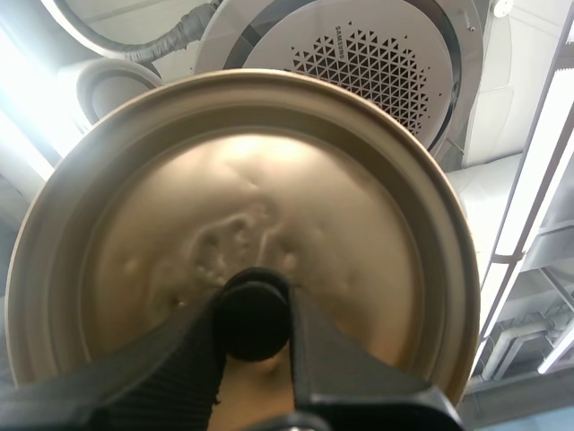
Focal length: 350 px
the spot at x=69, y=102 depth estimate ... 1.2 metres
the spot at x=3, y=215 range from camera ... 2.4 metres
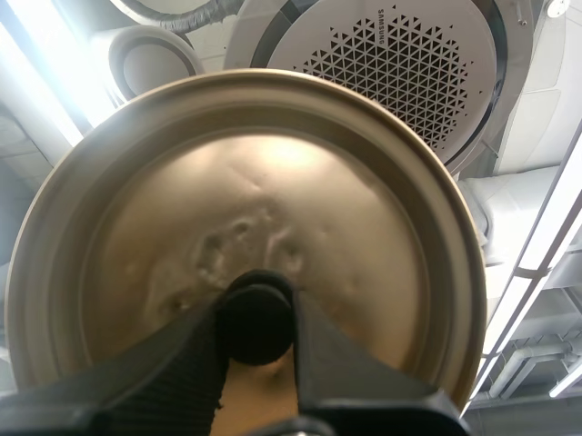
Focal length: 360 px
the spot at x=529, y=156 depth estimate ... 2.1 metres
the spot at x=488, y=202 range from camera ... 2.0 metres
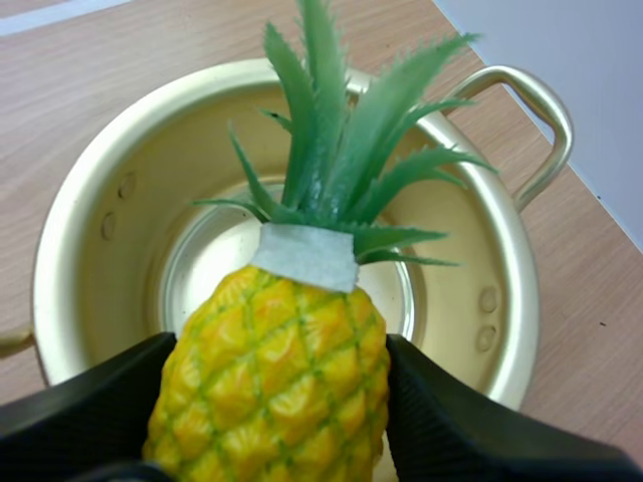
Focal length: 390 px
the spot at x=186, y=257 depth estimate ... 0.2 metres
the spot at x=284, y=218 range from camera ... 0.1 metres
